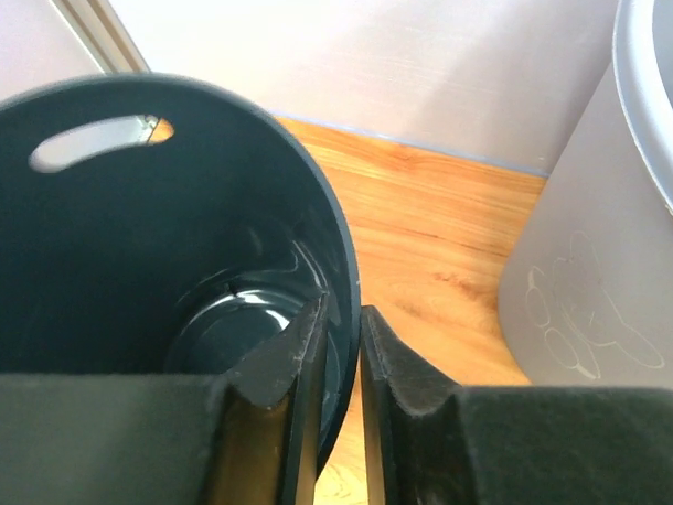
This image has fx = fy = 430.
Prompt: How far is it from the dark bucket at pixel (118, 254) over to the grey round bin at pixel (604, 264)?
Response: The straight-line distance between the dark bucket at pixel (118, 254) and the grey round bin at pixel (604, 264) is 21.5 cm.

Prompt: Under 10 cm from the camera, the grey round bin at pixel (604, 264)? (yes/no)
Response: No

Prompt: From the camera, how far is the spot at pixel (661, 384)?
Response: The spot at pixel (661, 384) lies at roughly 18.7 cm from the camera.

Prompt: Distance from camera to the dark bucket at pixel (118, 254) minus distance to the spot at pixel (630, 440): what is it?
Response: The range offset of the dark bucket at pixel (118, 254) beyond the spot at pixel (630, 440) is 16.5 cm.

Prompt: Judging from the image, how far is the spot at pixel (661, 384) from the spot at pixel (44, 214)?
Response: In the real scene, the spot at pixel (661, 384) and the spot at pixel (44, 214) are separated by 27.0 cm, point to point.

Prompt: From where this photo was taken, how far away is the spot at pixel (609, 174)?
Response: From the viewpoint of this photo, the spot at pixel (609, 174) is 16.5 cm away.

Prompt: Identify whichever of the spot at pixel (44, 214) and the spot at pixel (444, 394) lies farther from the camera.
Response: Comparing the spot at pixel (444, 394) and the spot at pixel (44, 214), the more distant object is the spot at pixel (44, 214).

